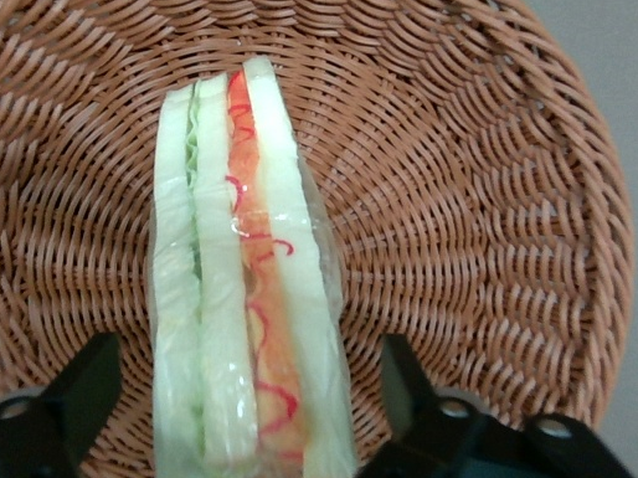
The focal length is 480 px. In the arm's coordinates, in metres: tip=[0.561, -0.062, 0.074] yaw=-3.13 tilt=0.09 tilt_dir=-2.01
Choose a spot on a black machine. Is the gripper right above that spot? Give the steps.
Black machine: pixel (31, 438)
Going straight down, the gripper lands at: (254, 345)
Offset right in the picture ~ -0.043 m
Offset up in the picture ~ 0.007 m (as if seen from straight overhead; perspective puts the point's pixel below the landing spot)
Picture right, in the arm's axes = (cos(yaw), sin(yaw)) = (cos(-3.13), sin(-3.13)) = (-1.000, -0.012)
Picture up, in the arm's axes = (-sin(yaw), cos(yaw)) = (0.012, -1.000)
Move = offset right * picture right + offset up * picture up = -0.043 * (-1.000, -0.012) + 0.007 * (0.012, -1.000) = (0.043, -0.006) m
Target = tip + move = (0.561, -0.062) + (0.043, -0.006) = (0.604, -0.068) m
Distance to move = sqrt(0.043**2 + (-0.006)**2) = 0.043 m
Lined up (within 0.02 m)? 0.043 >= 0.02, so no
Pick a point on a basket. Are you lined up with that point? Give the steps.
Basket: pixel (456, 144)
Going straight down, the gripper lands at: (254, 345)
Offset right in the picture ~ 0.092 m
Offset up in the picture ~ 0.068 m
Picture right, in the arm's axes = (cos(yaw), sin(yaw)) = (cos(-3.13), sin(-3.13)) = (-1.000, -0.012)
Picture up, in the arm's axes = (-sin(yaw), cos(yaw)) = (0.012, -1.000)
Move = offset right * picture right + offset up * picture up = 0.092 * (-1.000, -0.012) + 0.068 * (0.012, -1.000) = (-0.091, -0.069) m
Target = tip + move = (0.561, -0.062) + (-0.091, -0.069) = (0.470, -0.131) m
Distance to move = sqrt((-0.091)**2 + (-0.069)**2) = 0.114 m
Lined up (within 0.02 m)? 0.114 >= 0.02, so no
